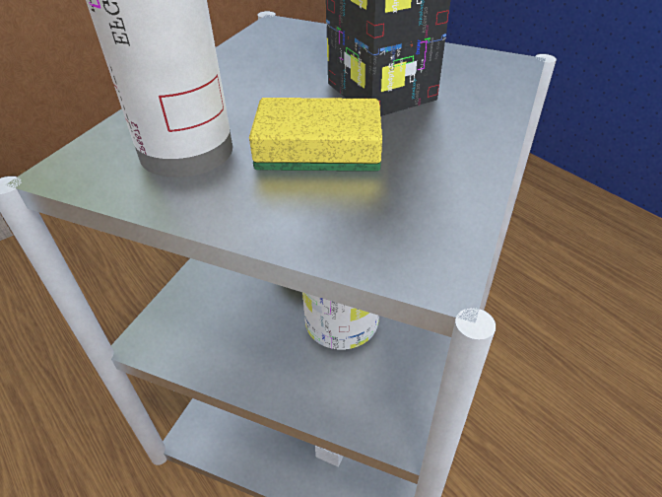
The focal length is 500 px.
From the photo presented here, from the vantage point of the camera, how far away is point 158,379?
0.468 m

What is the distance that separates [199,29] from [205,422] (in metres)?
0.492

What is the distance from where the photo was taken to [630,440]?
619 mm

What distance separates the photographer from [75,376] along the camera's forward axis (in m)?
0.717

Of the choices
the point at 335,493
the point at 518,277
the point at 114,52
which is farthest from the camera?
the point at 518,277

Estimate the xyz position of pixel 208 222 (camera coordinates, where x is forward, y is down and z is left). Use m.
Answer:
(0.317, -0.016, 0.076)

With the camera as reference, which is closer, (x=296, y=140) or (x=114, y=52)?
(x=114, y=52)

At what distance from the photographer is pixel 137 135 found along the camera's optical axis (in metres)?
0.339

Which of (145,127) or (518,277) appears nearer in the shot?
(145,127)

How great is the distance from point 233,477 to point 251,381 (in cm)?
20.1

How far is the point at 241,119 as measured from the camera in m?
0.411

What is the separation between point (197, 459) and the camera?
1.993 feet

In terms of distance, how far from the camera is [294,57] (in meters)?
0.500

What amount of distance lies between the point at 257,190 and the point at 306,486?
393 mm

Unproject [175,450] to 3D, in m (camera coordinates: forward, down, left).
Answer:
(0.616, 0.243, 0.186)

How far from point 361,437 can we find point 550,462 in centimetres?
32.7

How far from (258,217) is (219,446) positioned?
15.95 inches

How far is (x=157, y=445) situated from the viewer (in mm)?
596

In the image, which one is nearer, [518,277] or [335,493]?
[335,493]

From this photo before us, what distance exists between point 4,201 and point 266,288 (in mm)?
254

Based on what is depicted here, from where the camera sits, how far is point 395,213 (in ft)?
1.050

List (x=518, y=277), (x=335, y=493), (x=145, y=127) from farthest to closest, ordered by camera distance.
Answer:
(x=518, y=277), (x=335, y=493), (x=145, y=127)

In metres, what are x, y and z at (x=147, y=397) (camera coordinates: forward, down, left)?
(0.689, 0.200, 0.246)
